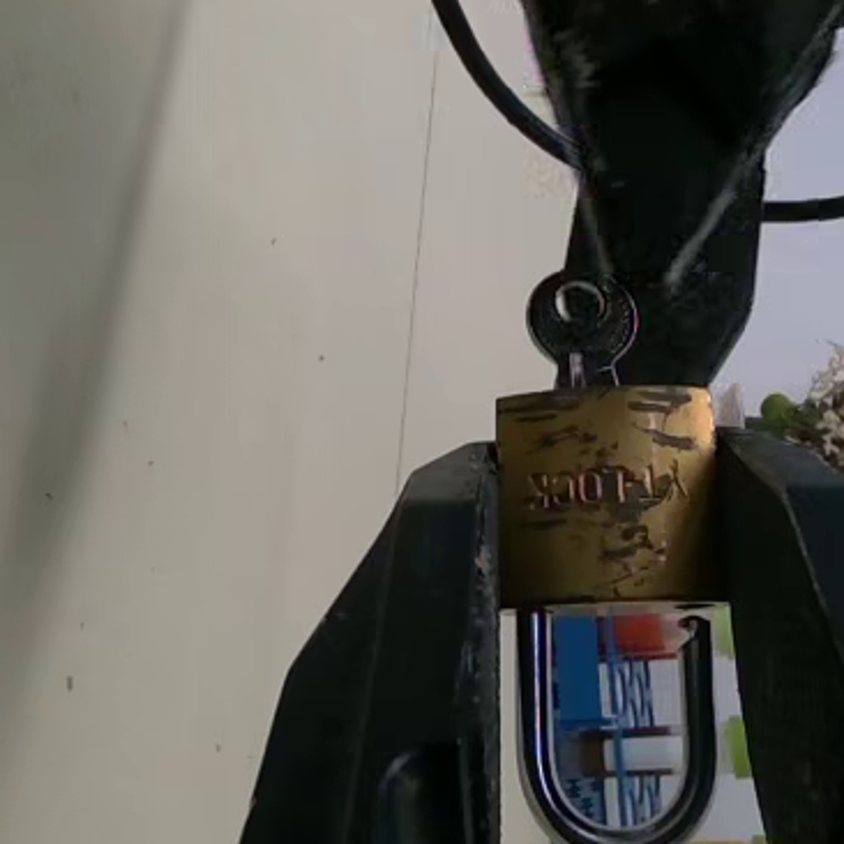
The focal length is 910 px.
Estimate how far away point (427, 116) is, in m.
0.496
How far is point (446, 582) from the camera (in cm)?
7.3
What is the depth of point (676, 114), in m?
0.084
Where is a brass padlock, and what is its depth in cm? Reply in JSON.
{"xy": [607, 464], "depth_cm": 9.3}
